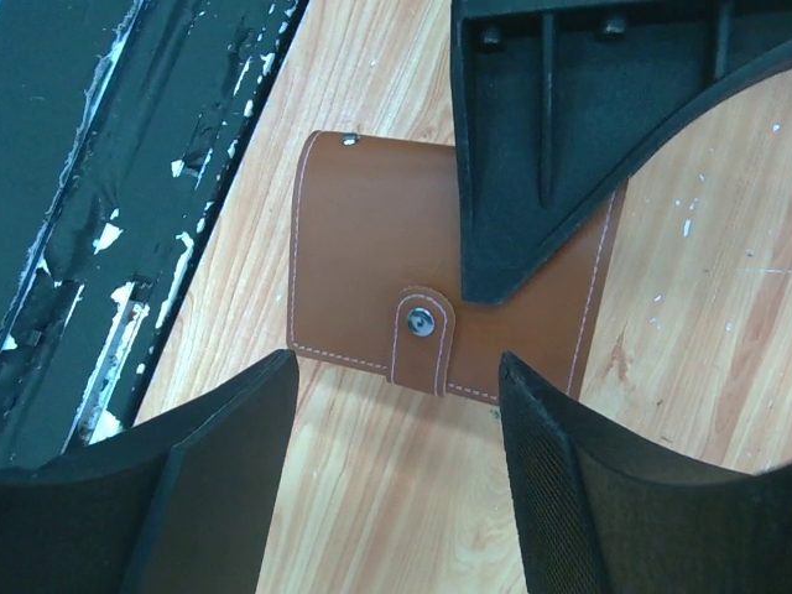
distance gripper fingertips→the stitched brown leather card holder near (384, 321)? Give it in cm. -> about 3.0 cm
